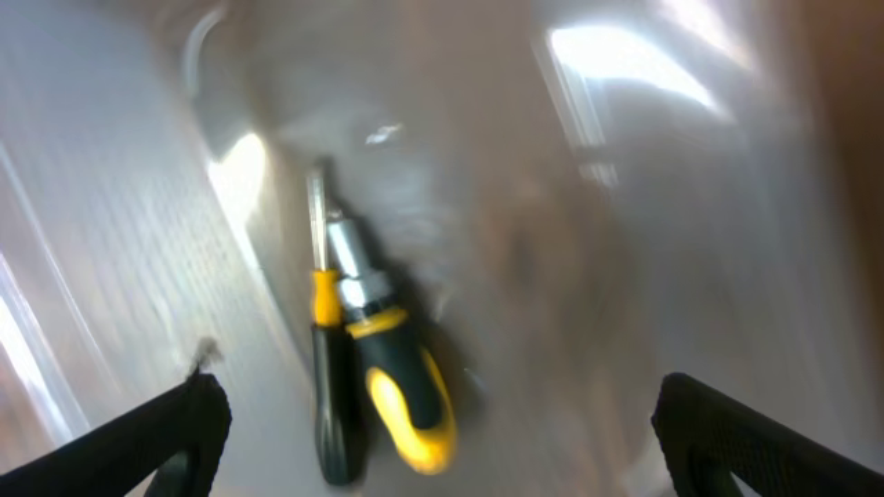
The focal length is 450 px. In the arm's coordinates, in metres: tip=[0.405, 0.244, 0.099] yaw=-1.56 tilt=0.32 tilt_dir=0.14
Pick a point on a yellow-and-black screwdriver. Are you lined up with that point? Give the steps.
Yellow-and-black screwdriver: at (404, 378)
Going straight down, the gripper lands at: (449, 293)
Gap right in the image ≈ -0.018 m
Gap up in the image ≈ -0.033 m
Image right, in the arm's axes = (cos(yaw), sin(yaw)) = (cos(-1.56), sin(-1.56)) = (0.011, -1.000)
Image up, in the arm's axes = (-sin(yaw), cos(yaw)) = (1.000, 0.011)
Move = gap right * image right + gap up * image up = -0.018 * (0.011, -1.000) + (-0.033) * (1.000, 0.011) = (-0.033, 0.018) m
New position = tip + move = (0.405, 0.244) + (-0.033, 0.018) = (0.372, 0.262) m
Length of the move = sqrt((-0.033)^2 + 0.018^2) = 0.038 m
Lined up (within 0.02 m)? 0.038 >= 0.02, so no
